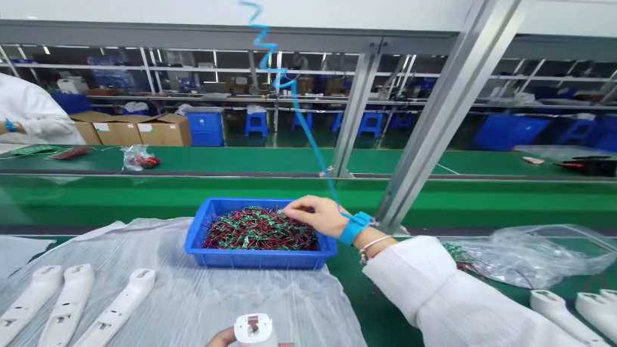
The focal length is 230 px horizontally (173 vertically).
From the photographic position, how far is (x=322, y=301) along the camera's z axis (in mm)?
335

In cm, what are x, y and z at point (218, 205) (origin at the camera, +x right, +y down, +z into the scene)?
(-19.6, 9.0, 47.6)

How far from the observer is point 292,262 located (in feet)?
1.26

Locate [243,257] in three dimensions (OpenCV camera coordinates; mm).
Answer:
(-108, 187, 362)

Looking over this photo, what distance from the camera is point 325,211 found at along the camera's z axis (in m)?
0.34

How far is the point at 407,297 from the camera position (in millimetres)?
260

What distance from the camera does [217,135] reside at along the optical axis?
3409 mm

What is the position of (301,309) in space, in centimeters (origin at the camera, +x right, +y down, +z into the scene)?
(-0.9, 26.1, 31.8)

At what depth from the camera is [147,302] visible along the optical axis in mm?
285

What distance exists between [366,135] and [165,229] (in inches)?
222.23

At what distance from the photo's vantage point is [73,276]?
29.1 centimetres

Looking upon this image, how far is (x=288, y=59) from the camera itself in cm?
403.3

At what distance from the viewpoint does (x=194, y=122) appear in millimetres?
3169
